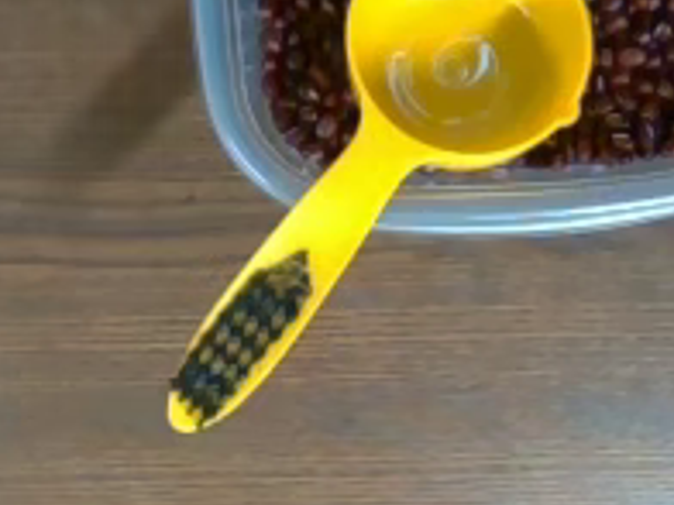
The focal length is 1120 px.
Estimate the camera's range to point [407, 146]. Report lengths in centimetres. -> 28 cm
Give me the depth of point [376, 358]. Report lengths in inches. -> 15 in
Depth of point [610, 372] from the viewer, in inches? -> 14 in
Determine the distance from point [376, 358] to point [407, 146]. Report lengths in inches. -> 4 in
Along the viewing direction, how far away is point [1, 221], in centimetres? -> 37 cm
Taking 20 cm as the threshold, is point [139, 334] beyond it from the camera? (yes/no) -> yes
